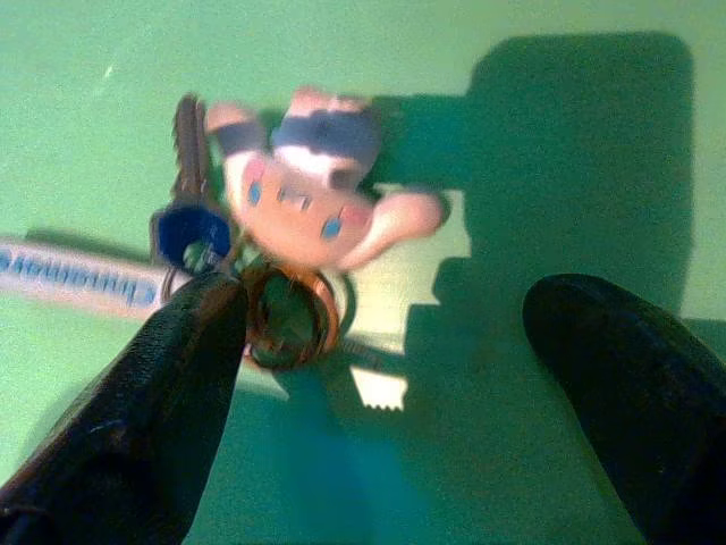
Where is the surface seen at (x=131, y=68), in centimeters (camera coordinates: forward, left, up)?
(12.0, 6.1, 5.3)

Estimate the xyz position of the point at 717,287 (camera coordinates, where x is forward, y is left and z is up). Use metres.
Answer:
(0.082, -0.064, -0.003)

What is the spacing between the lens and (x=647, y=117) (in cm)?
9.9

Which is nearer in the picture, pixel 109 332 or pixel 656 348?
pixel 656 348

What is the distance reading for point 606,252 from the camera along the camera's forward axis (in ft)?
0.300

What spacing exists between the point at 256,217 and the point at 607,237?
2.84 inches

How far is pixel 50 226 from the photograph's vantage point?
0.122 m

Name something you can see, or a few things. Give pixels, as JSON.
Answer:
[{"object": "ring", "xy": [289, 323]}]

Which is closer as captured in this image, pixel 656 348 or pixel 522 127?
pixel 656 348

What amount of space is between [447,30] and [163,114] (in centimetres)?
7.3

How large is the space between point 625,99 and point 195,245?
0.102 metres

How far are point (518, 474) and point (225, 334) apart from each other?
0.219 feet

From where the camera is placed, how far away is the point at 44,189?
0.404 ft

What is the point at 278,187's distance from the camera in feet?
0.312

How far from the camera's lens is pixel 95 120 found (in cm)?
12.1

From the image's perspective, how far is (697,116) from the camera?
0.097m

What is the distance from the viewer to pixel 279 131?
0.098 meters
